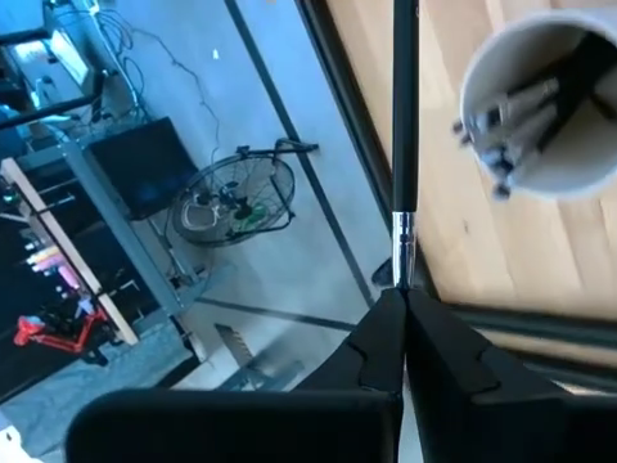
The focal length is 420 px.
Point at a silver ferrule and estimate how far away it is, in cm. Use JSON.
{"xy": [400, 263], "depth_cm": 10.5}
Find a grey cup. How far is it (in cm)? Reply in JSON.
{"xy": [562, 115], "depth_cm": 23.3}
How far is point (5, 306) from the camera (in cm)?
289.7
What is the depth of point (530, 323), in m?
0.407
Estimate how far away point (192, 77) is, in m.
2.141
